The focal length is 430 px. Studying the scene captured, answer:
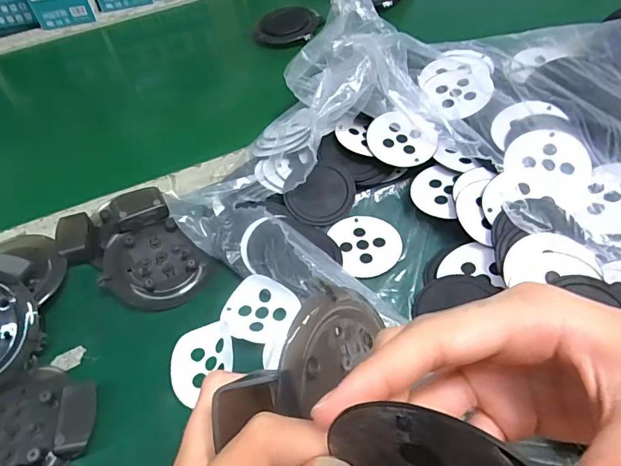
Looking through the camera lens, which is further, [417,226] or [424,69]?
[424,69]

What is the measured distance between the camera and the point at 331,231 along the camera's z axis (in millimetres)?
367

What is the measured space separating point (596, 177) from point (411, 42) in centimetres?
21.3

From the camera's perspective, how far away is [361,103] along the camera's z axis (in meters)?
0.399

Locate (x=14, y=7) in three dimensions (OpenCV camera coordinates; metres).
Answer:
(-0.470, -0.358, 0.647)

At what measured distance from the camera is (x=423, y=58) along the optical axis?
43.4cm

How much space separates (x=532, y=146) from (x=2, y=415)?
1.432 ft

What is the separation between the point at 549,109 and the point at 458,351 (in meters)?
0.314

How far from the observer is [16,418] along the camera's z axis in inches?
10.80

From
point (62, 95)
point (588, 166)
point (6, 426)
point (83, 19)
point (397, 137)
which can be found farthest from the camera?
point (62, 95)

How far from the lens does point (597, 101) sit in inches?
14.40

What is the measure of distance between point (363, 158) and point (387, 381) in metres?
0.283

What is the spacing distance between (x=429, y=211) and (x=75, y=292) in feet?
0.987

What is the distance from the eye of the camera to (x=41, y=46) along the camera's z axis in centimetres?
66.1

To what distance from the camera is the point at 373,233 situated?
36.4cm

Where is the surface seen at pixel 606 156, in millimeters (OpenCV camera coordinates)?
(218, -56, 332)

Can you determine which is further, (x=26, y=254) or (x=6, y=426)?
(x=26, y=254)

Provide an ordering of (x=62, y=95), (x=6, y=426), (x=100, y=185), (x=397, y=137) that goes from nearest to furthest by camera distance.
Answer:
(x=6, y=426) < (x=397, y=137) < (x=62, y=95) < (x=100, y=185)

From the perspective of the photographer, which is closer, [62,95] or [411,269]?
[411,269]

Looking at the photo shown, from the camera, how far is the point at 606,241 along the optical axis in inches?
11.61

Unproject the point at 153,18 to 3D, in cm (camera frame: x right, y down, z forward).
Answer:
(-25.9, -35.3, 68.9)

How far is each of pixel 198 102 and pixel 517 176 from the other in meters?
0.703

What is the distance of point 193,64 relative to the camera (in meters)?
0.793
